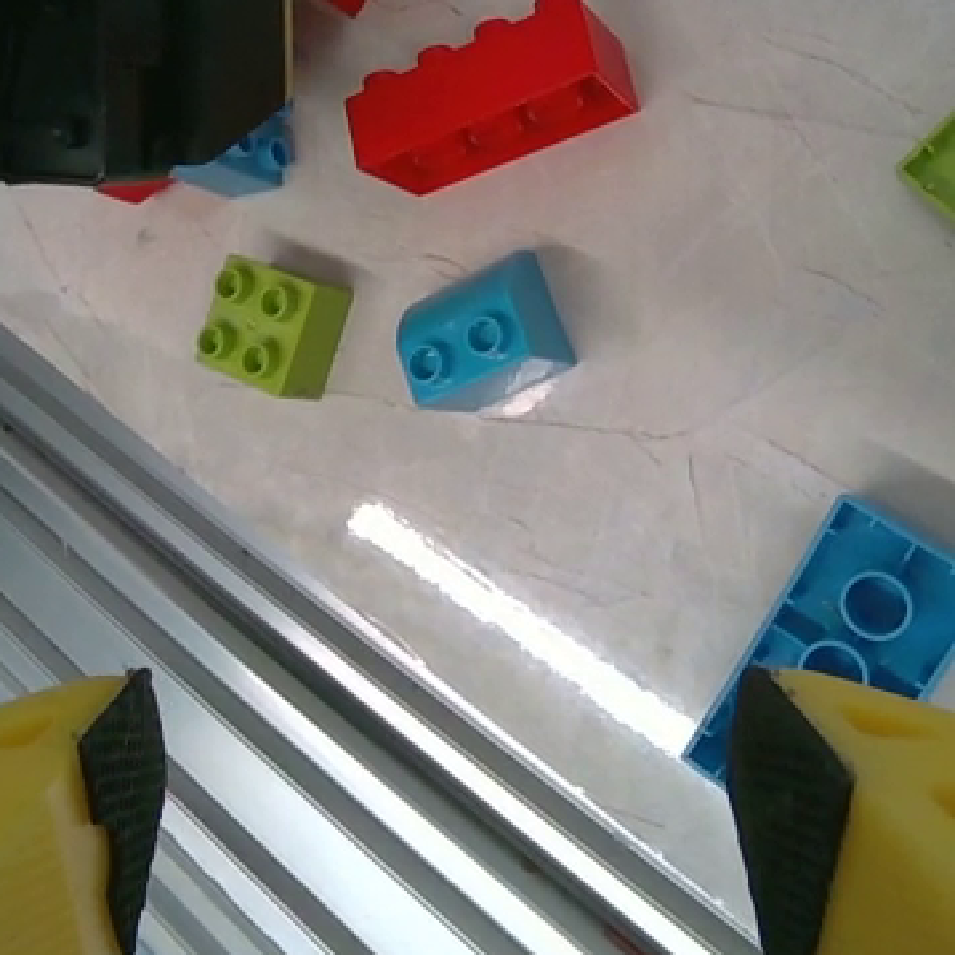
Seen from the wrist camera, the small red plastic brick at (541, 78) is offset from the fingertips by 0.9 in to the right.
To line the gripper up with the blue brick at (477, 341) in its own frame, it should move 0.4 in to the right and 1.3 in down.
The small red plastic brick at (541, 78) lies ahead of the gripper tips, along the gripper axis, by 6.6 in.
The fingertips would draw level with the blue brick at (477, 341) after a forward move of 5.7 in.
